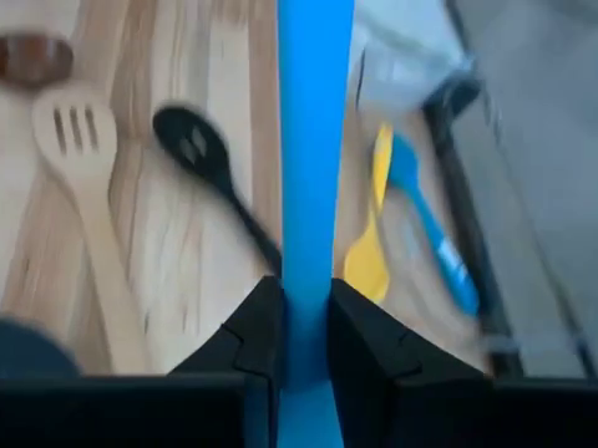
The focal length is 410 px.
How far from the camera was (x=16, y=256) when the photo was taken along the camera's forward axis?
0.864 feet

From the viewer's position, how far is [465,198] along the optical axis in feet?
1.502

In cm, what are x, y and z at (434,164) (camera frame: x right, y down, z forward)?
(15.4, -6.8, 48.2)

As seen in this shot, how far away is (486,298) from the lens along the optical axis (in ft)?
1.350

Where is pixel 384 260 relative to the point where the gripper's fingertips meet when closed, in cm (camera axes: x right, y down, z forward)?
(7.6, 1.5, 27.1)

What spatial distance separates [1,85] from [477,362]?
0.479 metres

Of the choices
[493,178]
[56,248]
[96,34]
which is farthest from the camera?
[493,178]

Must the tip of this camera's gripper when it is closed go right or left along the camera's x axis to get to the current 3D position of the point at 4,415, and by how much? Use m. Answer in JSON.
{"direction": "left", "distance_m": 0.027}

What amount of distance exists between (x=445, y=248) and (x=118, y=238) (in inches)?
11.83

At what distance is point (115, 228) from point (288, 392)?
0.250 meters

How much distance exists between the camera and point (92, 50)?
1.197 feet

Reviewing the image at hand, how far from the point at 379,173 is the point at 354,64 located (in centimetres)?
11.7

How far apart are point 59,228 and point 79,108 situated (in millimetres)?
110

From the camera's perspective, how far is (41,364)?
223 mm

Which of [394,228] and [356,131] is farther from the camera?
[356,131]

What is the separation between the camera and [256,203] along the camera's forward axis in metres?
0.364

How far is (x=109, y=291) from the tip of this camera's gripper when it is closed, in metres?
0.218

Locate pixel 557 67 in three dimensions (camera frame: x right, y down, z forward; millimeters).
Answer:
(1635, -995, 2718)

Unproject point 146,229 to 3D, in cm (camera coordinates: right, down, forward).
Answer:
(-12.1, 0.4, 31.1)

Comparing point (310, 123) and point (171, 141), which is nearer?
point (310, 123)

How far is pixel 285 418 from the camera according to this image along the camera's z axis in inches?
3.86

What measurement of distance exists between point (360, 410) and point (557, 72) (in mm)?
3217

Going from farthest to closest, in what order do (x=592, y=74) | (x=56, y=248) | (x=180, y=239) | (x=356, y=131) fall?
(x=592, y=74)
(x=356, y=131)
(x=180, y=239)
(x=56, y=248)

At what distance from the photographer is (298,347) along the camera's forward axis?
93 mm

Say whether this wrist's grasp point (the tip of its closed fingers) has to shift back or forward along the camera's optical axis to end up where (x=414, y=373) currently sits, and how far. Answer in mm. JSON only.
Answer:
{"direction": "back", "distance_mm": 51}

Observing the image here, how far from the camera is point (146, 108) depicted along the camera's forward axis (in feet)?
1.182
